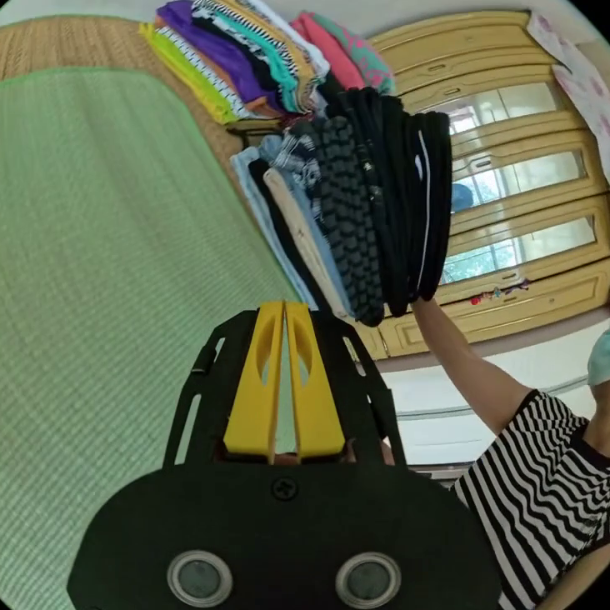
Question: How far does the camera sit from the spot at pixel (371, 497)? Give it in metres. Return JSON.
Answer: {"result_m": 0.044}

Question: What's the distance to the spot at pixel (224, 180) from the camera position? Give it in metres. Return JSON.
Answer: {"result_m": 0.394}

Question: Depth comparison between the spot at pixel (181, 277) and the spot at pixel (121, 227): which is farther? Return JSON.
Answer: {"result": "spot at pixel (181, 277)"}

Question: How far is the spot at pixel (418, 364) away from the spot at pixel (345, 243)? Give it in metres. Return JSON.
Answer: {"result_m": 1.551}

Question: The spot at pixel (418, 364) is further than the spot at pixel (341, 143) by how much? Give it in metres. Return JSON.
Answer: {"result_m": 1.296}

Question: Can you tell how far the spot at pixel (345, 243) is from the camera? Give it in metres. Return JSON.
Answer: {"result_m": 0.410}

